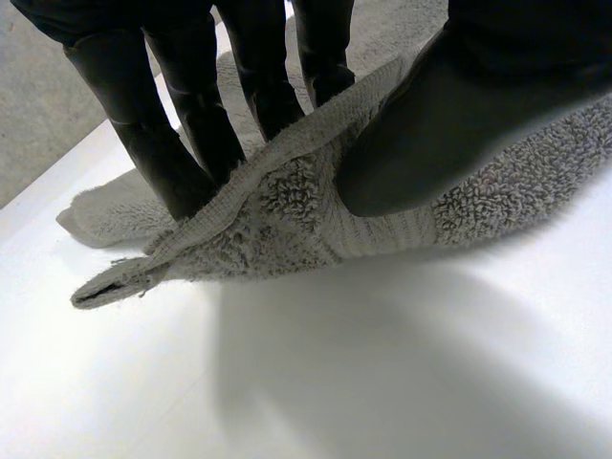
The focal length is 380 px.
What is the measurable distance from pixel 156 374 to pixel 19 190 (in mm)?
530

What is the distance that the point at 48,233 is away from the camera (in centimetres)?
36.4

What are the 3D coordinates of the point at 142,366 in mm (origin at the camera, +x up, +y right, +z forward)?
(-69, -84, 192)

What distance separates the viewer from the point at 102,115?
580 millimetres

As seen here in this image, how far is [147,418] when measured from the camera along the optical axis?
172mm

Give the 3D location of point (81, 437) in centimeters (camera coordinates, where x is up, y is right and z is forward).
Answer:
(-9.9, -10.9, 18.0)

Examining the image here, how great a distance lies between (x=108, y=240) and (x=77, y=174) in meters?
0.238

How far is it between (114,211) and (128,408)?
150 millimetres

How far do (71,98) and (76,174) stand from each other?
164 mm

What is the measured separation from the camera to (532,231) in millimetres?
148

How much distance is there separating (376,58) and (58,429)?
29.0cm

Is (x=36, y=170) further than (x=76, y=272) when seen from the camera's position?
Yes

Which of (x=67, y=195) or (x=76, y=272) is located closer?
(x=76, y=272)

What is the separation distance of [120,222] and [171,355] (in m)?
0.128

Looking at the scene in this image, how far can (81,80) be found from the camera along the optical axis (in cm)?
55.0

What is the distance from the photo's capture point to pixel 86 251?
0.986ft

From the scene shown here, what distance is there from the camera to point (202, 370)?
0.577 ft

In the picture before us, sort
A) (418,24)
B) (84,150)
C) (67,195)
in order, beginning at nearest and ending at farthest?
1. (418,24)
2. (67,195)
3. (84,150)

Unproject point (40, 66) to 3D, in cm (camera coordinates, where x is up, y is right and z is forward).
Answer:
(23.1, -37.0, 51.7)

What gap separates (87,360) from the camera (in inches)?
8.37

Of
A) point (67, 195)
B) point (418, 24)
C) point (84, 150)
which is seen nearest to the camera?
point (418, 24)

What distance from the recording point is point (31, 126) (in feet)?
1.759
